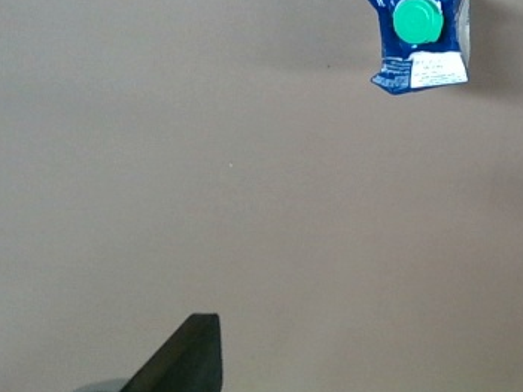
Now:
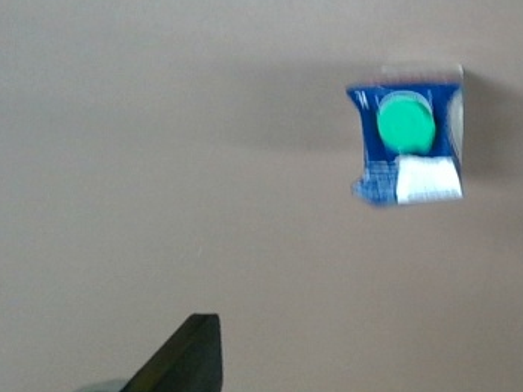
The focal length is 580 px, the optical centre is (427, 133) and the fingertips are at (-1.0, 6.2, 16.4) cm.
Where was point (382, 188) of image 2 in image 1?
[398, 82]
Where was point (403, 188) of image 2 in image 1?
[415, 78]
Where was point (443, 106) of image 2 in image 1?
[451, 7]
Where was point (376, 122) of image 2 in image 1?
[392, 22]
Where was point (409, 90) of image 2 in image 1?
out of view
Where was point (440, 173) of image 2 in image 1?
[448, 64]
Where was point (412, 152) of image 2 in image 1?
[424, 46]
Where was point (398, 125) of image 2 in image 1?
[411, 23]
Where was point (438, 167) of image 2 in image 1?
[447, 59]
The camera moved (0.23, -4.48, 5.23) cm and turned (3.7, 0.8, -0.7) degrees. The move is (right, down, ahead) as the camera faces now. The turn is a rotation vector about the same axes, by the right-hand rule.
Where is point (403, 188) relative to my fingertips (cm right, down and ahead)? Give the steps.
Match in image 1: (415, 78)
Lens distortion: small
Corrected for the turn = (415, 78) rotated by (-3.7, -0.8, 0.7) degrees = (407, 115)
Parallax in y = 115 - 188 = -73 px
Pixels from centre = 115 - 133 = -18 px
Depth = (focal length * move down - pixels from centre * move ahead) / parallax = (580 * (-4.48) - (-18) * 5.23) / (-73) = (-2598.4 - (-94.14)) / (-73) = -2504.26 / (-73) = 34.3 cm
Right of the camera = (x - centre x) * depth / focal length = (403 - 427) * 34.3 / 580 = -1.4 cm
Down from the camera = (y - centre y) * depth / focal length = (188 - 133) * 34.3 / 580 = 3.3 cm
Offset = (right, down, depth) - fingertips = (-1.4, 3.3, 34.3) - (-1.0, 6.2, 16.4) = (-0.4, -2.9, 17.9) cm
If I closed now, would that point be between the fingertips? no
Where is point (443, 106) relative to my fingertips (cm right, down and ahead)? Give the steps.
Match in image 1: (451, 7)
Lens distortion: small
Corrected for the turn = (451, 7) rotated by (-3.7, -0.8, 0.7) degrees = (444, 46)
Parallax in y = 46 - 106 = -60 px
Pixels from centre = 46 - 133 = -87 px
Depth = (focal length * move down - pixels from centre * move ahead) / parallax = (580 * (-4.48) - (-87) * 5.23) / (-60) = (-2598.4 - (-455.01)) / (-60) = -2143.39 / (-60) = 35.7 cm
Right of the camera = (x - centre x) * depth / focal length = (443 - 427) * 35.7 / 580 = 1.0 cm
Down from the camera = (y - centre y) * depth / focal length = (106 - 133) * 35.7 / 580 = -1.7 cm
Offset = (right, down, depth) - fingertips = (1.0, -1.7, 35.7) - (-1.0, 6.2, 16.4) = (2.0, -7.9, 19.3) cm
If I closed now, would that point be between the fingertips? no
